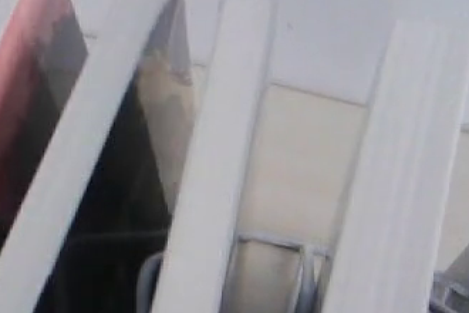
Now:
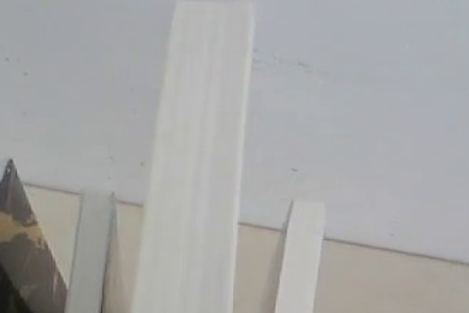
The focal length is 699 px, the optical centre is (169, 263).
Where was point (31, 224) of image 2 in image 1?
[188, 82]
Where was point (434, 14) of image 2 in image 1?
out of view
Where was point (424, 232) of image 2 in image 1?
out of view
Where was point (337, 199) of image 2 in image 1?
out of view
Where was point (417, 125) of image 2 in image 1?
out of view
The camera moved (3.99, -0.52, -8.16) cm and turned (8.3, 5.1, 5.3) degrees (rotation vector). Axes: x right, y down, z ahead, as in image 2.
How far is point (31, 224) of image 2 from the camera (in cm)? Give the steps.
Match in image 1: (188, 82)
Lens distortion: small
With the camera's turn undone = (188, 82) rotated by (-8.3, -5.1, -5.3) degrees = (114, 188)
Parallax in x = 114 - 31 = 83 px
Pixels from centre = 114 - 169 = -55 px
Depth = (focal length * move right - pixels from centre * move ahead) / parallax = (699 * 3.99 - (-55) * (-8.16)) / 83 = (2789.01 - 448.8) / 83 = 2340.21 / 83 = 28.2 cm
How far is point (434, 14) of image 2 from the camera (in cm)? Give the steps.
Match in image 1: out of view, so can't triangulate
Depth by eye ≈ 30.7 cm
